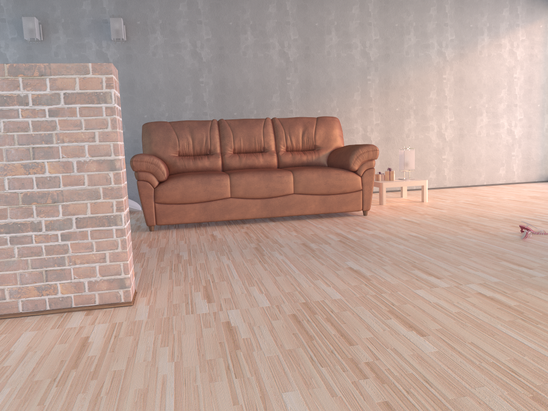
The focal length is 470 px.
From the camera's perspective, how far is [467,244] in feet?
10.0

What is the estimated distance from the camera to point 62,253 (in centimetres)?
204

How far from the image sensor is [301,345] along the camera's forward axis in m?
1.64

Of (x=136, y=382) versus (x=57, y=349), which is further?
(x=57, y=349)

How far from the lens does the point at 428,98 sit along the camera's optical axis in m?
6.21

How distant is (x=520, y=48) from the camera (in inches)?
251

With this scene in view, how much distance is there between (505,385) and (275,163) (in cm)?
359

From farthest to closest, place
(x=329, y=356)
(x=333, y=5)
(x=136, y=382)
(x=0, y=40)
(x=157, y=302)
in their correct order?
(x=333, y=5), (x=0, y=40), (x=157, y=302), (x=329, y=356), (x=136, y=382)

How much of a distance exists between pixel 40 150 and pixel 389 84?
495cm

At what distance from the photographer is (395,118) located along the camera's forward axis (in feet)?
20.2

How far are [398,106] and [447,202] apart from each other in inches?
66.2

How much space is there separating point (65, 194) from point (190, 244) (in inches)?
57.8

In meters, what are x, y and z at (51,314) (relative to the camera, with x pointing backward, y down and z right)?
(-2.06, 0.47, -0.97)

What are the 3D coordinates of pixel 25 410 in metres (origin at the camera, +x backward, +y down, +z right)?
(-1.30, 0.56, -0.68)

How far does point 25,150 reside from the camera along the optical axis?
197 centimetres

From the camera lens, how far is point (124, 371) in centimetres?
150

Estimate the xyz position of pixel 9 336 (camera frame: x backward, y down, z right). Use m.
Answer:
(-1.83, 0.50, -1.02)

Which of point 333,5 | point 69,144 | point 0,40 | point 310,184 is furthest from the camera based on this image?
point 333,5

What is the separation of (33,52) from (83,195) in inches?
158

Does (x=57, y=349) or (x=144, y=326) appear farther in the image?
(x=144, y=326)

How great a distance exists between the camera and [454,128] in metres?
6.33

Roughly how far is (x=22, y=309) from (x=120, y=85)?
3.91m

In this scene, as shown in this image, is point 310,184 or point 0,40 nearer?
point 310,184
